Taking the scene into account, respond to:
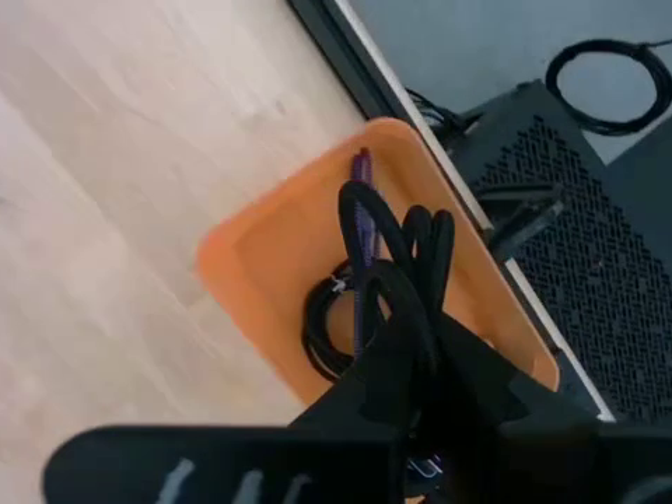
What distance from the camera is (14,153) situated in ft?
0.84

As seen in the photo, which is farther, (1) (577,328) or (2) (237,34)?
(1) (577,328)

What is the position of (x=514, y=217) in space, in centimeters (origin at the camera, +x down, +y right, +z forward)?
(-2.1, 11.1, 27.5)

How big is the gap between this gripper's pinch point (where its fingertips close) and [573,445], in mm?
70

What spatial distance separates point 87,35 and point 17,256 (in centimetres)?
12.8

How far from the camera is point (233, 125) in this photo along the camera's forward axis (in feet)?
0.86

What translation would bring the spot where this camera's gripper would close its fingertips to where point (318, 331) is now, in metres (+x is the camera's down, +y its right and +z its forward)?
(0.028, -0.028, 0.162)

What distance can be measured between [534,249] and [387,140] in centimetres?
38.8

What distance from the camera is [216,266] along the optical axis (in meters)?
0.25

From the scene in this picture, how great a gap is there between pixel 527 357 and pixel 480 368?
20.6 centimetres

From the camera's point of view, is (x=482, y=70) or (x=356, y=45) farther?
(x=482, y=70)

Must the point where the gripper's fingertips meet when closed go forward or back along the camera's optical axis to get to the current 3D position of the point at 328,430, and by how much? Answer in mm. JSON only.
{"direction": "back", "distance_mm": 72}

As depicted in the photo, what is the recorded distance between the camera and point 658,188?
90.6 centimetres

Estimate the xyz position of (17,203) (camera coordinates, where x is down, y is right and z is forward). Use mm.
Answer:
(-27, -176, 261)

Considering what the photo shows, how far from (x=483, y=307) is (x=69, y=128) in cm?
25.9

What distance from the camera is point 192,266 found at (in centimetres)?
27.3

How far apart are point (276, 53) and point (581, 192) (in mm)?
443

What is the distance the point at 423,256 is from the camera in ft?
0.34

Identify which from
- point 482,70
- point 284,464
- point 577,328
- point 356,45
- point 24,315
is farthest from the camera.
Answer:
point 482,70

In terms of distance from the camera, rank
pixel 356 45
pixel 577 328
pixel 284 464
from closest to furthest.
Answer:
pixel 284 464
pixel 356 45
pixel 577 328

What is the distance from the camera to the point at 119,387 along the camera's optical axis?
28.0 cm

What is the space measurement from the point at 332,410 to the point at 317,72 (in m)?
0.24

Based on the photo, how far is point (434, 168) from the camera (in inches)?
8.45

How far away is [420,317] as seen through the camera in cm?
9.4

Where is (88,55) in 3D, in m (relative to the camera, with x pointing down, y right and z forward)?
(-0.106, -0.133, 0.253)

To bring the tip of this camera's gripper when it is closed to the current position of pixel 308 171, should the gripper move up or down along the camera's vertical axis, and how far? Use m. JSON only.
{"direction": "up", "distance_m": 0.064}

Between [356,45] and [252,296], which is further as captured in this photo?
[252,296]
